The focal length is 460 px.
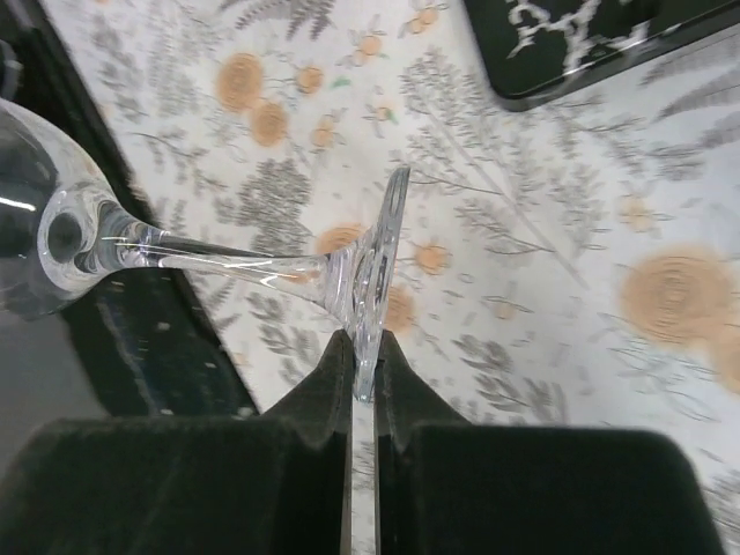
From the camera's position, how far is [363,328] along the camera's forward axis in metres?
0.12

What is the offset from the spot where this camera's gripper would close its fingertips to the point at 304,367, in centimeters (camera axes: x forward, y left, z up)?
(13.7, 4.0, -3.4)

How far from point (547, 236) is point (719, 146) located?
81 mm

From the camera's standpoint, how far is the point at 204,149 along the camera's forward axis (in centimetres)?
32.1

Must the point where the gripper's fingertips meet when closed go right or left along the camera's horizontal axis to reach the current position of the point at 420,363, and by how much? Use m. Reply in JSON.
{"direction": "right", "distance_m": 0.029}

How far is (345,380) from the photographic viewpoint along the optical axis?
9.9 centimetres

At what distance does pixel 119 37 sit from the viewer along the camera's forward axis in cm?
35.8

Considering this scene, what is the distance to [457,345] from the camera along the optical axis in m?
0.25

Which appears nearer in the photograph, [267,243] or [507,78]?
[507,78]

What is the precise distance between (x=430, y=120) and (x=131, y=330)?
0.898 feet

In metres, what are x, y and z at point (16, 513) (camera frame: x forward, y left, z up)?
(0.030, 0.024, -0.016)

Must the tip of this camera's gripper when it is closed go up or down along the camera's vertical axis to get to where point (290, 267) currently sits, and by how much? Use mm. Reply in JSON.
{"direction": "up", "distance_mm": 23}

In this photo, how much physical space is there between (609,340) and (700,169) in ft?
0.28

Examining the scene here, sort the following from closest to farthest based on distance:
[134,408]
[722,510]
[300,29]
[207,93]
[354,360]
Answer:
[354,360] < [722,510] < [300,29] < [207,93] < [134,408]

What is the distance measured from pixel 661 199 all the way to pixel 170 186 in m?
0.31

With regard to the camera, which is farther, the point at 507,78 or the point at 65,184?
the point at 507,78

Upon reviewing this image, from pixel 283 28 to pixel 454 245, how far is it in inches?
7.24

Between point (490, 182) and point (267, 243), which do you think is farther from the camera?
point (267, 243)

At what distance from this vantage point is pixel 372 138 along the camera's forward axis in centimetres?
26.8

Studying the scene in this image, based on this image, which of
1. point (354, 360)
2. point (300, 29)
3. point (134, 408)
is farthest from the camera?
point (134, 408)

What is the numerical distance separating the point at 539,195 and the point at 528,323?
65 mm

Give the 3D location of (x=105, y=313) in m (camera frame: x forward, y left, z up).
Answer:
(0.364, 0.213, -0.025)

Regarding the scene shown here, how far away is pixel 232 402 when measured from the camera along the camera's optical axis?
31.4 centimetres

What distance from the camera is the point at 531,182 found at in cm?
23.2

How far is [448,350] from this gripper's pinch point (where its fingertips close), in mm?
111

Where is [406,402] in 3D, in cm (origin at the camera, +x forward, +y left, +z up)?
(8.6, -0.7, -2.3)

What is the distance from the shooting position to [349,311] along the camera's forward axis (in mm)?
124
